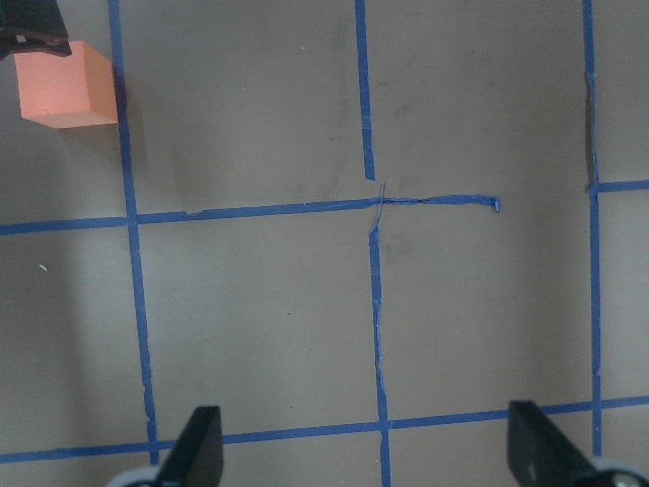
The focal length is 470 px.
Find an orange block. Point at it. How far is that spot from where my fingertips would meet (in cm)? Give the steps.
Where the fingertips would meet: at (361, 414), depth ≈ 16.0 cm
Orange block: at (66, 91), depth ≈ 40.6 cm
Forward = object depth − fingertip depth = 40.6 − 16.0 = 24.6 cm
Right of the fingertips ≈ -23.6 cm
Down from the fingertips ≈ -19.0 cm
Total distance = √(forward² + right² + down²) = √(24.6² + (-23.6)² + (-19.0)²) = 39.0 cm
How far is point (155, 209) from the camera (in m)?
0.477
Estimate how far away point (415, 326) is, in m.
0.504
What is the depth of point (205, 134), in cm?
47.3
